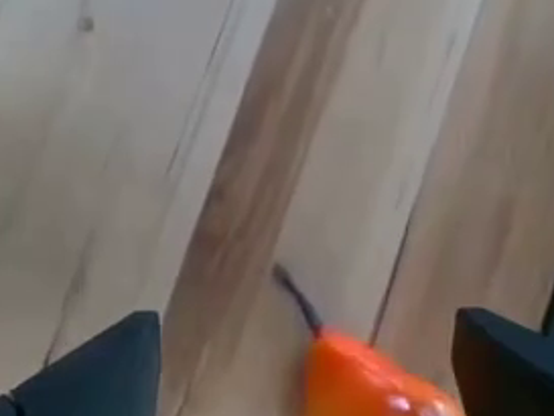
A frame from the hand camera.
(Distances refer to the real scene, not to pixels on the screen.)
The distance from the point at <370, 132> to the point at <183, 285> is 4.8 cm.
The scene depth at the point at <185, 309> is 11.9 cm.
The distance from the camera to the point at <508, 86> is 14.9 cm.
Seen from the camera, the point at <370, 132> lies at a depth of 13.4 cm.
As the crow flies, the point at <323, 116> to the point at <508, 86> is 4.8 cm.
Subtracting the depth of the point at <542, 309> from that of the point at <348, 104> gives -2.7 cm.
